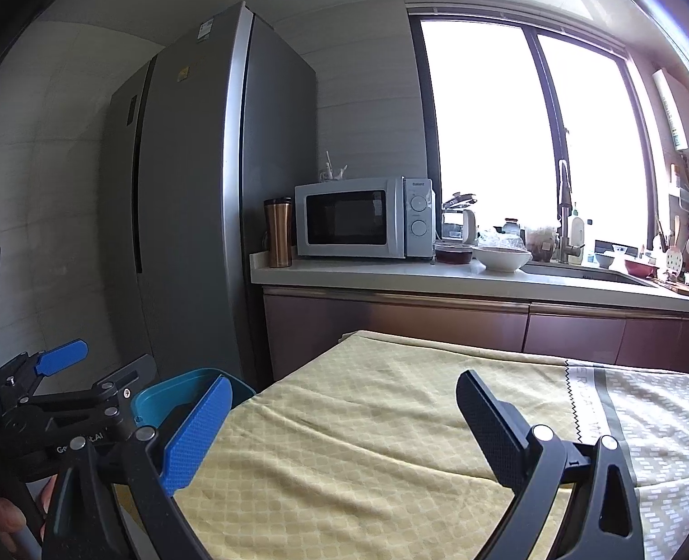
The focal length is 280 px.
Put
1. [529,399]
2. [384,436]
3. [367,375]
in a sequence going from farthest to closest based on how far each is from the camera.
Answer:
[367,375], [529,399], [384,436]

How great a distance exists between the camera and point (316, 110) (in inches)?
45.67

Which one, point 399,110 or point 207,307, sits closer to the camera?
point 207,307

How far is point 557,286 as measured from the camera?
516 mm

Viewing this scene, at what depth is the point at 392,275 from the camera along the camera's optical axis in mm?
645

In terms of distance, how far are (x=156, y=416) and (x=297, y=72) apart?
1280mm

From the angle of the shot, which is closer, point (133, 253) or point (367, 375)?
point (367, 375)

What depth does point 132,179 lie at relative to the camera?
78.4 centimetres

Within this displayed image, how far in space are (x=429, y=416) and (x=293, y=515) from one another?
0.579 feet

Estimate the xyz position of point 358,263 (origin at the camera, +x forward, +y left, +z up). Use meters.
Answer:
(0.793, -0.039, 0.047)

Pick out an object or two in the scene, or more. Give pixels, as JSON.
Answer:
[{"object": "patterned grey cloth", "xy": [648, 420]}]

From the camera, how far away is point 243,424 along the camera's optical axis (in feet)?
0.833

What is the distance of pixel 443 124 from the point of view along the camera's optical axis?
3.705 ft

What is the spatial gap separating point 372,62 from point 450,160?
0.616m

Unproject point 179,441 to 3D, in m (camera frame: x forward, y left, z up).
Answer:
(0.063, 0.050, -0.048)

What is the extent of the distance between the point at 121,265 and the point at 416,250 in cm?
115.6

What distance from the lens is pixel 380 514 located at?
150mm

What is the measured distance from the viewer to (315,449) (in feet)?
0.736
